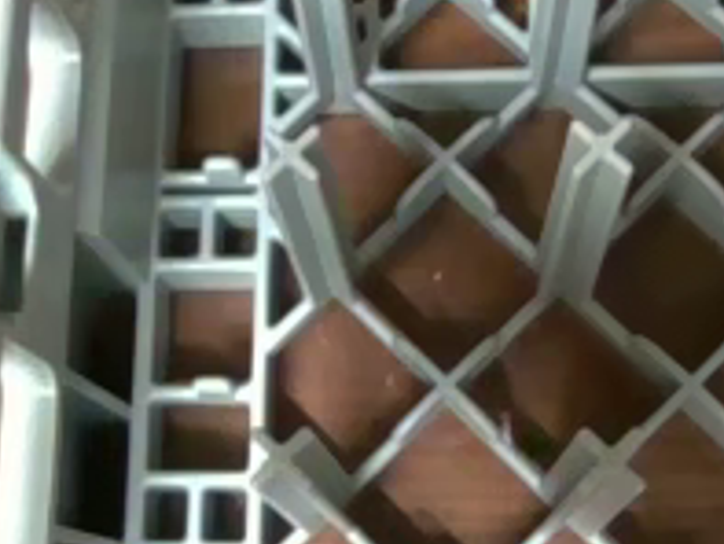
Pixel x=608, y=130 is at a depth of 0.292 m.
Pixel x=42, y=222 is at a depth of 0.228 m.
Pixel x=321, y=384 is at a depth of 0.289 m.
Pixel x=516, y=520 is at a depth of 0.278 m.
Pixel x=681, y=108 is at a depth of 0.297 m.
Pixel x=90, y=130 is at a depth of 0.253 m.
